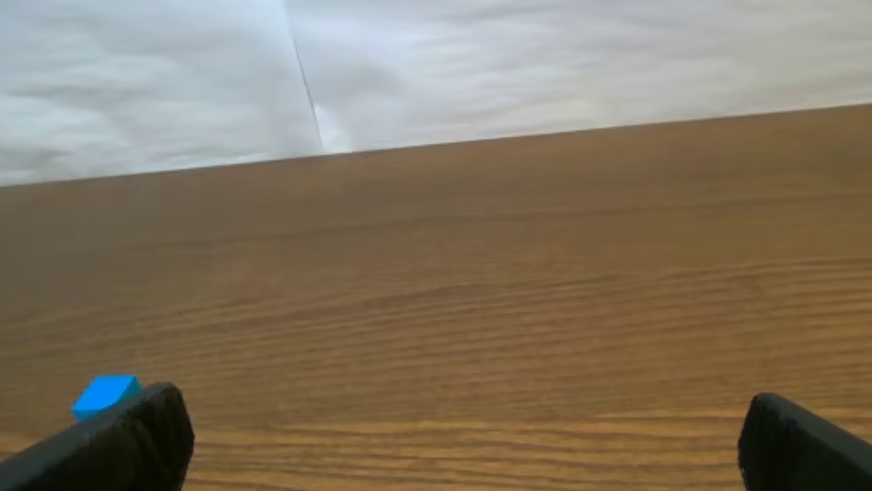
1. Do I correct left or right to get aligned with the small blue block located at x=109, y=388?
Left
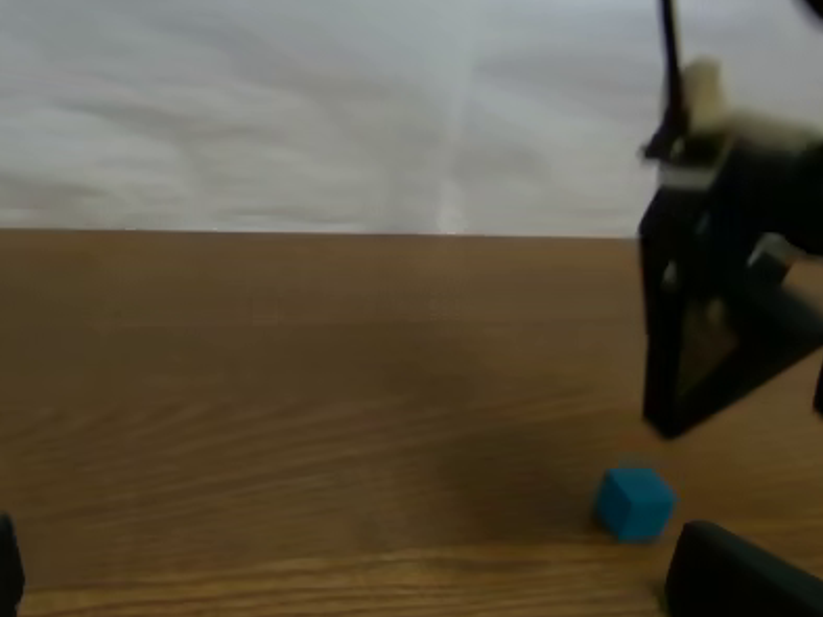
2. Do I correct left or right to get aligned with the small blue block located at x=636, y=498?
Right
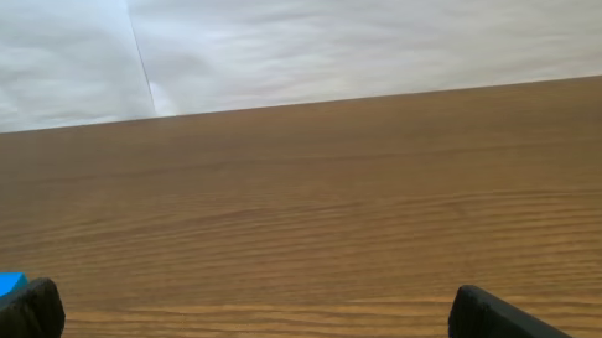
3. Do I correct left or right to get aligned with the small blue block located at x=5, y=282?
Left
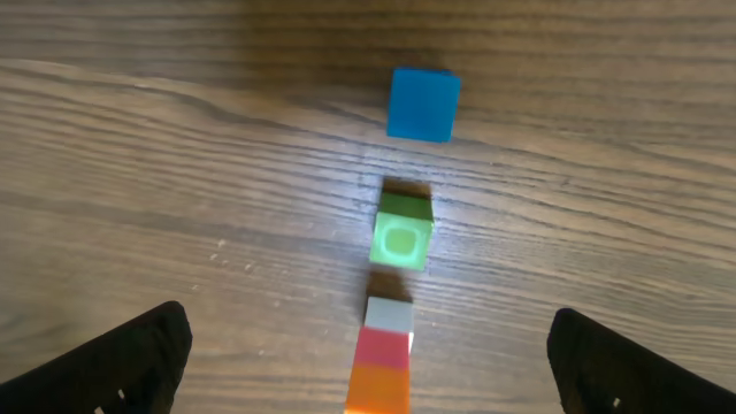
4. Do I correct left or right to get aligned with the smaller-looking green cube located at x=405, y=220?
Right
